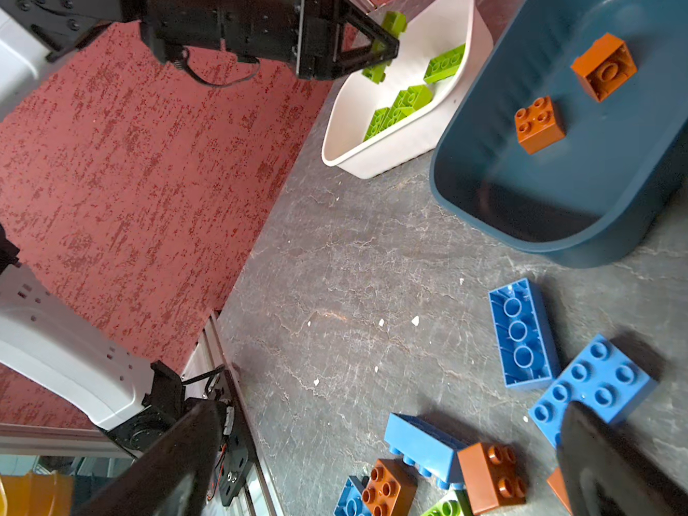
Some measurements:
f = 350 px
Query: how far left-right is the blue brick seen at (529,359) relative to the hand
Result: It comes to 100 mm right.
Query: Is the tool tip left of the orange-brown lego seen at (605,67)?
Result: yep
Query: Distance the end effector must still advance to draw even with the orange-brown lego seen at (605,67)?
Result: Close to 219 mm.
Query: How far must the end effector move forward until its tips are level with the orange brick seen at (387,497)?
Result: 87 mm from the fingertips.
Query: From fingertips to the blue lego seen at (429,449), what's the distance?
Result: approx 178 mm
Query: Which way should you move, and how far in each direction, so you point directly at the orange brick seen at (387,497)?
Result: Just 5 mm right and 203 mm down.
Query: on the wrist cam picture how far up or down is the orange-brown lego seen at (605,67) from where the fingers aim
Result: It's 69 mm up.
